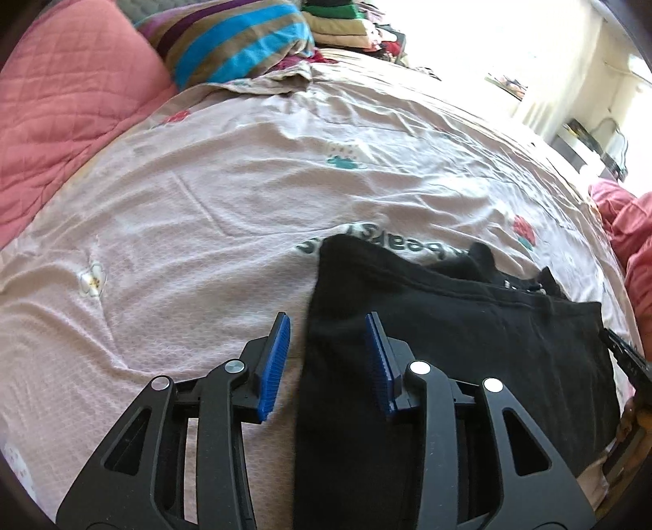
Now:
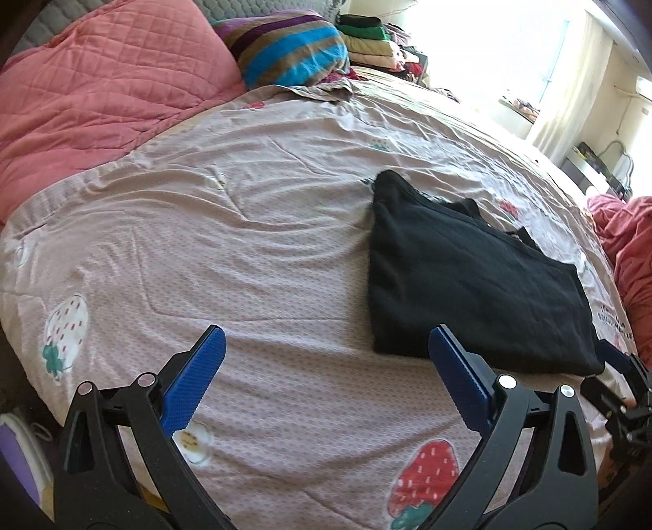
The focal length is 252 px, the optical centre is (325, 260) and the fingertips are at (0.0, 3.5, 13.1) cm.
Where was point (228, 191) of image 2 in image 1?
[103, 298]
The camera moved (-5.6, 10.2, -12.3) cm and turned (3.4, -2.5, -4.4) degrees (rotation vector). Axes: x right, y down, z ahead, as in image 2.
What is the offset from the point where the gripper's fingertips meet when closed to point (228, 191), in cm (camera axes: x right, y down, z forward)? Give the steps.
Same point in image 1: (103, 298)
Lens distortion: too large to triangulate
Depth by eye ≈ 26.1 cm
Right of the camera ≈ -10.9 cm
Down from the camera ≈ -7.8 cm
Offset = (right, down, depth) - fingertips = (-10.9, -7.8, 26.1) - (0.0, 3.5, 13.1) = (-10.9, -11.3, 13.0) cm
If I closed now, would that point be between the fingertips? no
